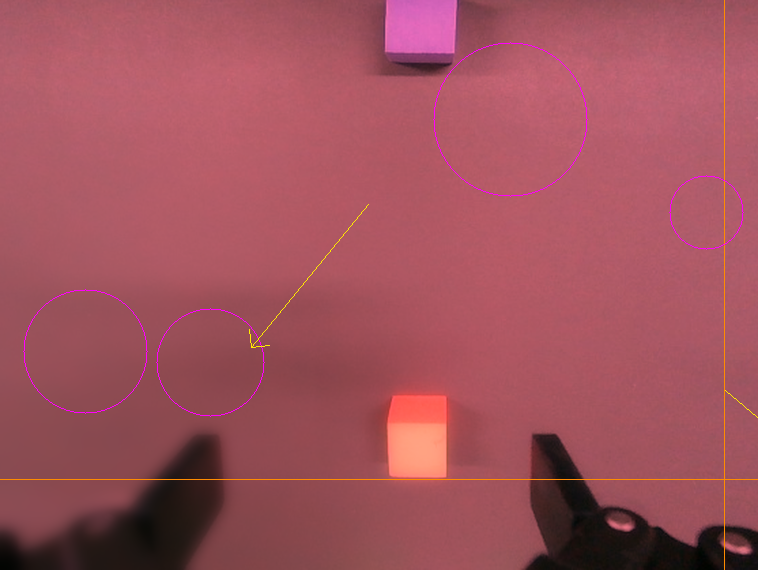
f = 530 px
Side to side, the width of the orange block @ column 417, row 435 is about 6 centimeters.
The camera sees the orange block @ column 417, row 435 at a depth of 55 centimeters.
